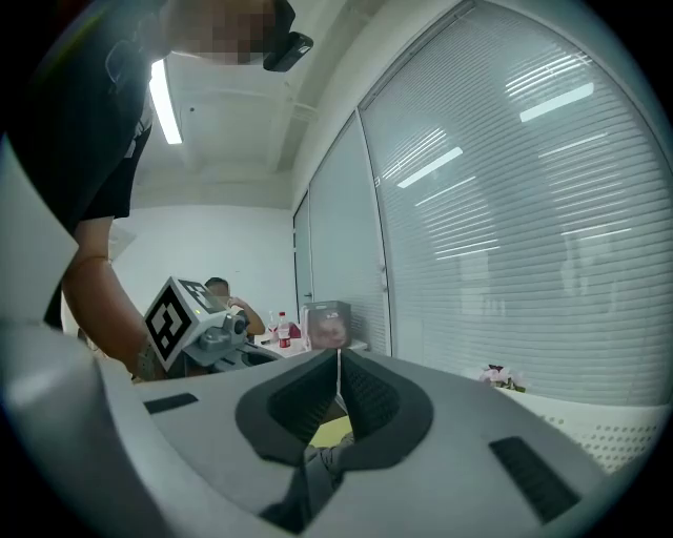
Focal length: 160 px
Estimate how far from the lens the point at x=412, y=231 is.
630 millimeters
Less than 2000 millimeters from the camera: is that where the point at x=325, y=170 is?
yes
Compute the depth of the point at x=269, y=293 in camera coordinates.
2342 millimeters
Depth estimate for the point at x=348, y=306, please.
885 millimeters
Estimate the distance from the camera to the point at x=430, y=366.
540 millimeters
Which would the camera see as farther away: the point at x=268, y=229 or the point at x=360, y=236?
the point at x=268, y=229
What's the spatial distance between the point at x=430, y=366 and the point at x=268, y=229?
2674 millimeters
